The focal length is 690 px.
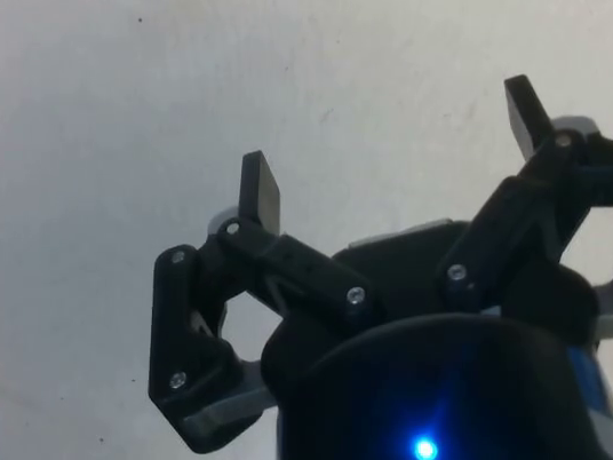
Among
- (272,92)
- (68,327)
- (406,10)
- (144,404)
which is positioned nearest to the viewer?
(406,10)

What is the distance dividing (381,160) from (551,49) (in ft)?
0.431

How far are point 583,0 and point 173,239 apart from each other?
328mm

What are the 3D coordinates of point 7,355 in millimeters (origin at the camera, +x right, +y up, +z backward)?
(-258, -108, -603)

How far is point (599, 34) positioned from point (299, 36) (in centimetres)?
19.1

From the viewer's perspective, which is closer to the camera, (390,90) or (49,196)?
(390,90)

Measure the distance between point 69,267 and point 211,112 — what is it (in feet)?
0.591

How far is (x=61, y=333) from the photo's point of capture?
590 millimetres

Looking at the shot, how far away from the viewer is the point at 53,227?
0.531m

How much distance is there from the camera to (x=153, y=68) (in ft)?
1.514

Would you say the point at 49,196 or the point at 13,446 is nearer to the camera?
the point at 49,196

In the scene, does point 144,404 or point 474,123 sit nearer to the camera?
point 474,123

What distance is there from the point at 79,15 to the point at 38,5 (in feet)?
0.084

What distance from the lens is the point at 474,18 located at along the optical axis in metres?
0.441

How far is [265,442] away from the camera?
0.660 meters

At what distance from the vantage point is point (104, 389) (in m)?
0.625

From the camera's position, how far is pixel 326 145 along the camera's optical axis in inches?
19.34

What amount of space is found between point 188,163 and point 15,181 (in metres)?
0.128

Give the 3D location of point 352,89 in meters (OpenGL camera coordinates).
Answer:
(0.031, 0.094, -0.468)

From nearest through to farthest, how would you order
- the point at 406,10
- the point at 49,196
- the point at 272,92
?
the point at 406,10 → the point at 272,92 → the point at 49,196

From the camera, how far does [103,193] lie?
1.689ft

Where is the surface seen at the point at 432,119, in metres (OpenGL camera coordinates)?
(0.087, 0.076, -0.479)

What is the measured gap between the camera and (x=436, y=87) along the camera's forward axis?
46.6 centimetres
